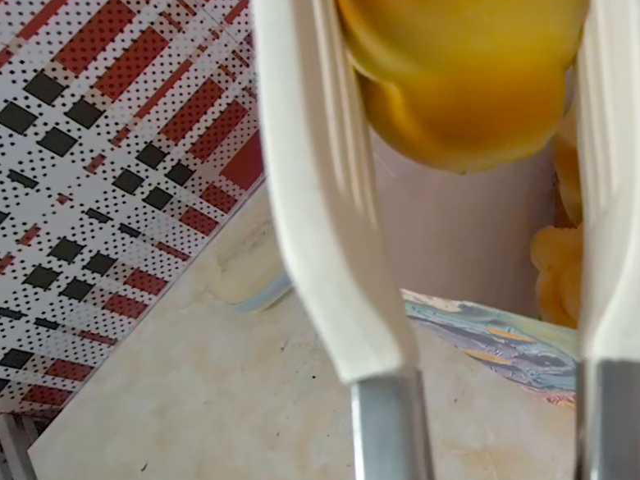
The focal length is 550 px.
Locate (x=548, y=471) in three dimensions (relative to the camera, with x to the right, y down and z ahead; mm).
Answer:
(148, 144, 344)

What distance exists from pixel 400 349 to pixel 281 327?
1.538 feet

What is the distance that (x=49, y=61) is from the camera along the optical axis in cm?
53.2

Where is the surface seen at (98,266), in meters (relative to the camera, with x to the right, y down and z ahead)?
(-0.203, 0.022, 0.653)

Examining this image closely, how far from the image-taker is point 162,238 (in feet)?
2.199

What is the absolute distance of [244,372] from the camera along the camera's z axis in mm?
530

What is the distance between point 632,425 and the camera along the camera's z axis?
0.181 ft

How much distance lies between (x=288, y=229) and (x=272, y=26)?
22mm

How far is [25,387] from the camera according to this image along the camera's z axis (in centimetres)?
68.5

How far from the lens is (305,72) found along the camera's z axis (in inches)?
2.61

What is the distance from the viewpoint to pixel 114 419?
59.7 centimetres

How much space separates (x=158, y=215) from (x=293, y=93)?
0.607 metres

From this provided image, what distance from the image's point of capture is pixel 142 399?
23.09 inches

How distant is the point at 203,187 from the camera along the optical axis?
66.1cm

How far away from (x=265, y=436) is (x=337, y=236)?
45.7 centimetres

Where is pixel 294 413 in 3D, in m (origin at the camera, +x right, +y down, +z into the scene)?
(-0.014, 0.130, 0.484)
